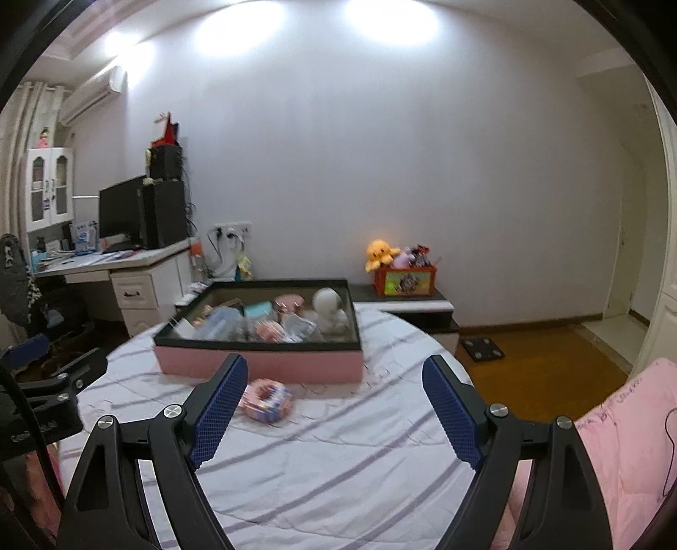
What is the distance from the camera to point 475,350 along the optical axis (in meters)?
1.48

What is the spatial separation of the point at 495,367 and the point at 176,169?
219.5 centimetres

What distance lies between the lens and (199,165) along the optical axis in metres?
1.29

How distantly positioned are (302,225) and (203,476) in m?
1.38

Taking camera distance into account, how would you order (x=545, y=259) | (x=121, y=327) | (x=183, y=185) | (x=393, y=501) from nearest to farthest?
(x=393, y=501), (x=183, y=185), (x=545, y=259), (x=121, y=327)

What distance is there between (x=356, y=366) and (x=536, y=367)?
1.65 metres

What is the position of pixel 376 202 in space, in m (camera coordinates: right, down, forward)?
(0.238, -0.492, 1.392)

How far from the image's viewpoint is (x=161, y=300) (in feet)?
3.50

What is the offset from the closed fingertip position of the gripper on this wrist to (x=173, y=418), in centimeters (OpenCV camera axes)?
(-5.2, 0.4, -6.6)

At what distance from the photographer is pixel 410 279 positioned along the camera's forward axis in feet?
4.38

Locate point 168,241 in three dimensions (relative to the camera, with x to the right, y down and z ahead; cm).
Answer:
(-89.6, -26.4, 118.3)

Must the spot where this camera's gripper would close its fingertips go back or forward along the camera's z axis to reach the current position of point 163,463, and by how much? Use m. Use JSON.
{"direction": "back", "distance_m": 0.084}

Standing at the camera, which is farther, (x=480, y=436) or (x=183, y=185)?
(x=183, y=185)

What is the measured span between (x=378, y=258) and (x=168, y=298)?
110.8cm

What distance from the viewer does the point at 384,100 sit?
1181 mm

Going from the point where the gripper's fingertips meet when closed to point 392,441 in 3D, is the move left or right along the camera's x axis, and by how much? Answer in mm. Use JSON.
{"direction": "right", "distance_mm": 52}

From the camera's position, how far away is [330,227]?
143.9cm

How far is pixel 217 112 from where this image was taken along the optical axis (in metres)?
1.18

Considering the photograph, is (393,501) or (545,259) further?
(545,259)

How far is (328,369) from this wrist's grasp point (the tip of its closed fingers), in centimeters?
17.0

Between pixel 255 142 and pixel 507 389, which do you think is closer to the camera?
pixel 507 389

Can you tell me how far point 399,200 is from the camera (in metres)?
1.39

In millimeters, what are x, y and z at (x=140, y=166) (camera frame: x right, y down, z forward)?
(-1320, -842, 1255)

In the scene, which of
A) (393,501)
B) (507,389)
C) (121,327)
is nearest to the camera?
(393,501)

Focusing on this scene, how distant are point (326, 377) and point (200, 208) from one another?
4.838 feet

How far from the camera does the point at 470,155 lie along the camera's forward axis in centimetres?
128.3

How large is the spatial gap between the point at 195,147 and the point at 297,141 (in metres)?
0.64
